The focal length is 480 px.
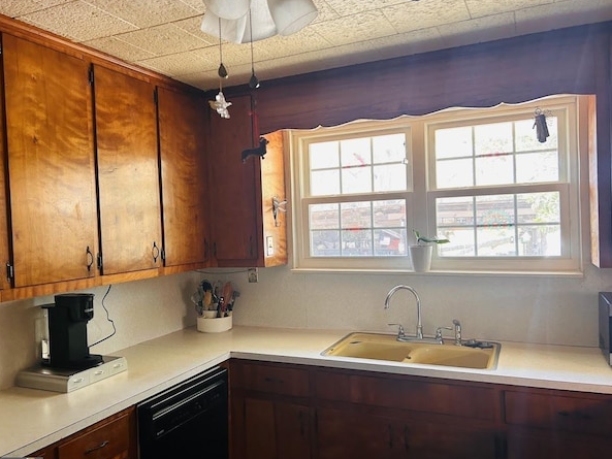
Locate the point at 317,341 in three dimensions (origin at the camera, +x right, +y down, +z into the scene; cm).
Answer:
(6, 62, 267)

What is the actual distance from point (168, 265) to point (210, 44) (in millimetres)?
1160

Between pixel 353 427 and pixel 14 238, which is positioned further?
pixel 353 427

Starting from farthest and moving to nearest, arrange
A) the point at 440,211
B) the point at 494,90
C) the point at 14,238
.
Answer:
the point at 440,211
the point at 494,90
the point at 14,238

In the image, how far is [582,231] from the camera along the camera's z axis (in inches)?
94.4

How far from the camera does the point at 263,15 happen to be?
4.93ft

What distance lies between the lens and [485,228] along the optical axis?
266 cm

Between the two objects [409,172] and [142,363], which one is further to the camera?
[409,172]

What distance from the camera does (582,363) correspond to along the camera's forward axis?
212cm

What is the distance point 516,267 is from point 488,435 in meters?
0.92

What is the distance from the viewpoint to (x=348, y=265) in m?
2.96

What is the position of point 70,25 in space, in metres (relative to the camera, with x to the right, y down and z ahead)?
(-0.94, -0.82, 1.93)

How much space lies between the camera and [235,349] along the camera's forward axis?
2562 mm

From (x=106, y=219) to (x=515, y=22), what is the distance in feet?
6.59

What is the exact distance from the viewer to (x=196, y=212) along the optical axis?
2.85 meters

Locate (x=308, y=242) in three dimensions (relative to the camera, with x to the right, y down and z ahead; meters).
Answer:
(0.01, 0.09, 3.09)

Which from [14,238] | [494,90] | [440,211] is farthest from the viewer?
[440,211]

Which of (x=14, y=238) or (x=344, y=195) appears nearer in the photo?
(x=14, y=238)

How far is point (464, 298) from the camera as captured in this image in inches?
104

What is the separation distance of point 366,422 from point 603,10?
2.04 metres

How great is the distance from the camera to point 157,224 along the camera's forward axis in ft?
8.37

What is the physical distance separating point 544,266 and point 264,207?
5.07 feet

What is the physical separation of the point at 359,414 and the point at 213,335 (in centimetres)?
106
